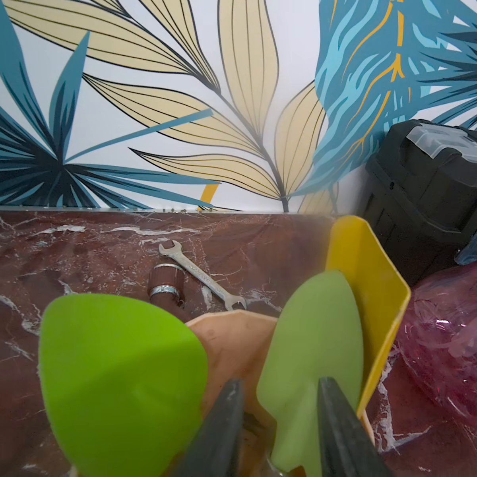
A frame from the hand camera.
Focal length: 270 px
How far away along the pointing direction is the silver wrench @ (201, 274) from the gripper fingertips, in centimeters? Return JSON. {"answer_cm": 22.3}
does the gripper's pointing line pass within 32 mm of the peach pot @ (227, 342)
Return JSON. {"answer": false}
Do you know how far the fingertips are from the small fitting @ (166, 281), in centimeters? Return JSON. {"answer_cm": 23.1}
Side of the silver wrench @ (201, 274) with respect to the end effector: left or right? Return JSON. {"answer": "left"}
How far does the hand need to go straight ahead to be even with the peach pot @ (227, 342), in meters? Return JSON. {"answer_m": 0.071}
